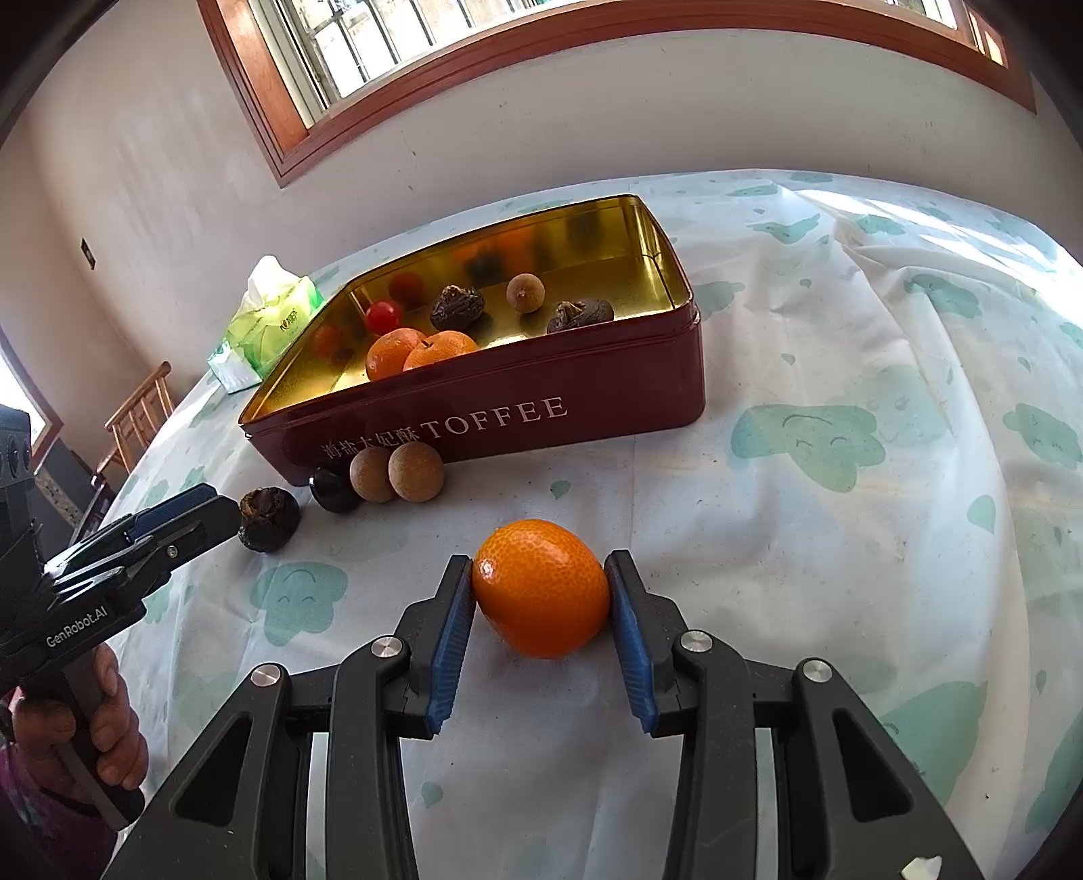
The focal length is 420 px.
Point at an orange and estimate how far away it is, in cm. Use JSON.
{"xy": [542, 589], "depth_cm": 10.0}
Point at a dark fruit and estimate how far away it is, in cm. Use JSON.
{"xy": [269, 518], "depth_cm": 16.9}
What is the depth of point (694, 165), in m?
0.481
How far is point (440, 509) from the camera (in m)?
0.168
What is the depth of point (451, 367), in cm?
14.5
